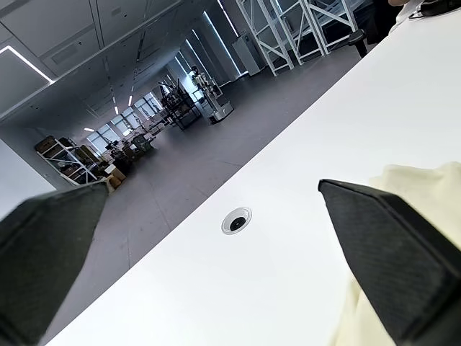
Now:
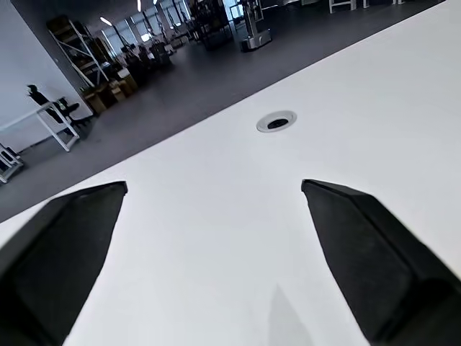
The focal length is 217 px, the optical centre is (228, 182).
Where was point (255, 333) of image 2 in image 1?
out of view
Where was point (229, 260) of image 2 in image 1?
out of view
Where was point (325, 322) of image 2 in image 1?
out of view
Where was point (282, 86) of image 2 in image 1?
[242, 170]
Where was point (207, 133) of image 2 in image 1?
[187, 232]
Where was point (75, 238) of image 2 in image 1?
on the gripper
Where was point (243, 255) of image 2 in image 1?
out of view
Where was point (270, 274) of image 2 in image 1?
out of view
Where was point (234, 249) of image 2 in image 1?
out of view
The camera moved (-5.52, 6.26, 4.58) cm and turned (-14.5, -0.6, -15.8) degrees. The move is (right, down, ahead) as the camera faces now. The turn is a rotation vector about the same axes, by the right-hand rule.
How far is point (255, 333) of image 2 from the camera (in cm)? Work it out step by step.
Match in image 1: out of view, so can't triangulate
Estimated depth ≈ 14.7 cm
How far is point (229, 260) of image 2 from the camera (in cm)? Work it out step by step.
Match in image 1: out of view, so can't triangulate
Estimated depth ≈ 20.0 cm
